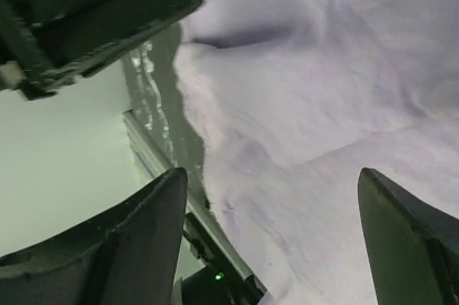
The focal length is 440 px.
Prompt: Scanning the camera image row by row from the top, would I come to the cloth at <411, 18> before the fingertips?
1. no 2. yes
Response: 2. yes

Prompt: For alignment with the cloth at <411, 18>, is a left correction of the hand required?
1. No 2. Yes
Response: 1. No

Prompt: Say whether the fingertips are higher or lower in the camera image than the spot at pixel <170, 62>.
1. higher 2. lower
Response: 2. lower

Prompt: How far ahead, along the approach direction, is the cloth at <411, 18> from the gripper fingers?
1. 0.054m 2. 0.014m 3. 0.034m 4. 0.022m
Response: 1. 0.054m

